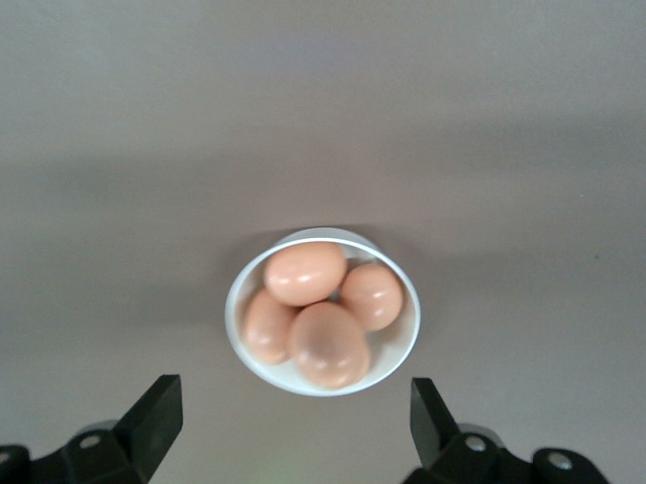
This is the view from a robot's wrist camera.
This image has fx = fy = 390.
Q1. I'm trying to tell which is farther from the camera, the spot at pixel x=451, y=111 or the spot at pixel x=559, y=339.
A1. The spot at pixel x=559, y=339

Q2. How far is the spot at pixel x=585, y=33 from me, looking through this camera? A rough figure will do.
A2. 214 millimetres

Q3. How far does the spot at pixel x=380, y=343 lie from the point of view of this shot? A rough figure will do.
A3. 261 millimetres

Q4. How far away does the spot at pixel x=287, y=332 sit from the point where this was shot? A rough figure will do.
A4. 241 millimetres

Q5. Depth of the spot at pixel x=591, y=371 from the viewer? A rough figure will do.
A5. 310 millimetres

